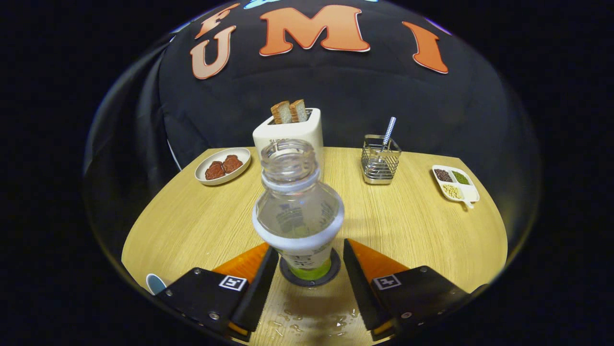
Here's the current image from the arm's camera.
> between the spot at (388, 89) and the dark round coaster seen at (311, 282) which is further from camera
spot at (388, 89)
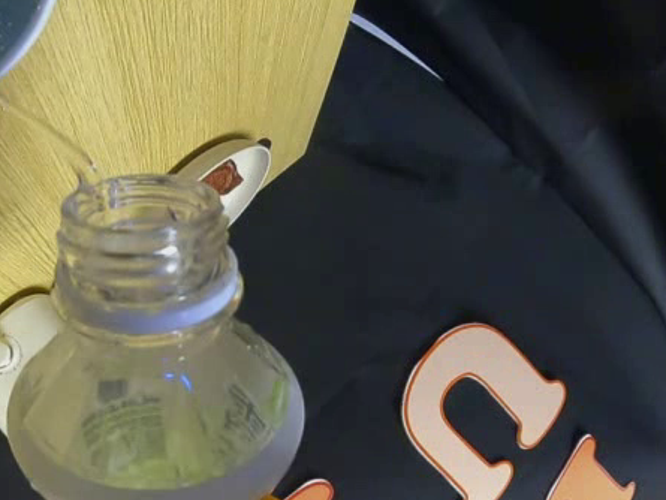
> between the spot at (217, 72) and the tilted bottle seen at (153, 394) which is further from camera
spot at (217, 72)
